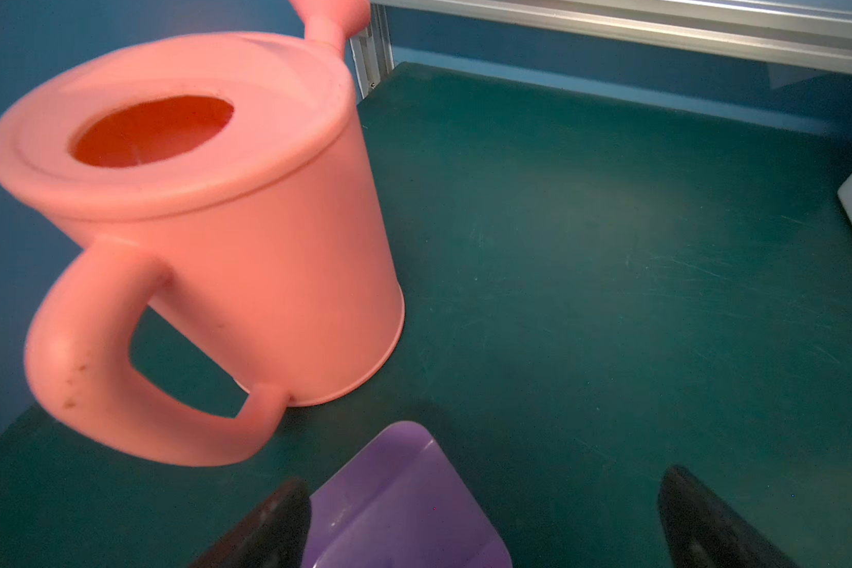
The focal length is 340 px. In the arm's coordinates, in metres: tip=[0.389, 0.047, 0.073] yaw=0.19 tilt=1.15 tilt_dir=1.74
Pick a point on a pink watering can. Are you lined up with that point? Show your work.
Pink watering can: at (216, 229)
Where the gripper would land, going straight down: (470, 514)
Error right in the picture ≈ -0.067 m
Error up in the picture ≈ 0.045 m
Picture right, in the arm's axes = (cos(yaw), sin(yaw)) = (cos(0.19), sin(0.19)) = (0.982, 0.189)
Picture up, in the arm's axes = (-sin(yaw), cos(yaw)) = (-0.189, 0.982)
Move = error right × picture right + error up × picture up = -0.067 × (0.982, 0.189) + 0.045 × (-0.189, 0.982) = (-0.074, 0.032) m
New position = tip + move = (0.389, 0.047) + (-0.074, 0.032) = (0.315, 0.079) m
Distance to move = √((-0.074)² + 0.032²) = 0.081 m
Lined up (within 0.02 m)? 0.081 ≥ 0.02, so no
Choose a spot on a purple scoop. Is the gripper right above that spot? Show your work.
Purple scoop: at (403, 496)
Where the gripper would land, going straight down: (470, 514)
Error right in the picture ≈ -0.026 m
Error up in the picture ≈ 0.005 m
Picture right, in the arm's axes = (cos(yaw), sin(yaw)) = (cos(0.19), sin(0.19)) = (0.982, 0.189)
Picture up, in the arm's axes = (-sin(yaw), cos(yaw)) = (-0.189, 0.982)
Move = error right × picture right + error up × picture up = -0.026 × (0.982, 0.189) + 0.005 × (-0.189, 0.982) = (-0.026, 0.000) m
New position = tip + move = (0.389, 0.047) + (-0.026, 0.000) = (0.363, 0.047) m
Distance to move = √((-0.026)² + 0.000²) = 0.026 m
Lined up (within 0.02 m)? 0.026 ≥ 0.02, so no
